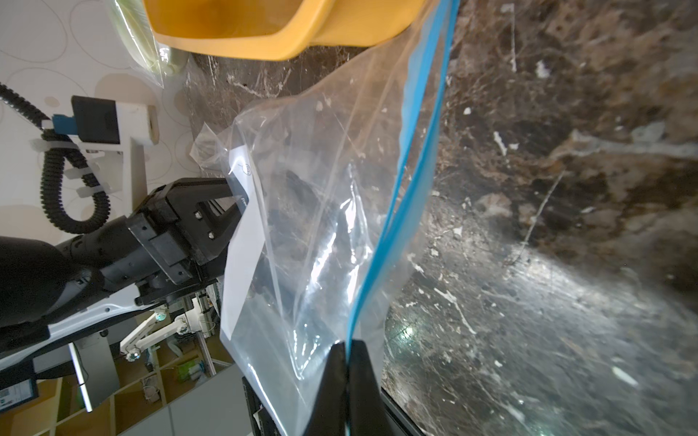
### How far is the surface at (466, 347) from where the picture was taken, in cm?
about 14.9 centimeters

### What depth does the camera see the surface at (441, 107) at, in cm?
about 12.5 centimeters

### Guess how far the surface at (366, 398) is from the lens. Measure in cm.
about 6.5 centimeters

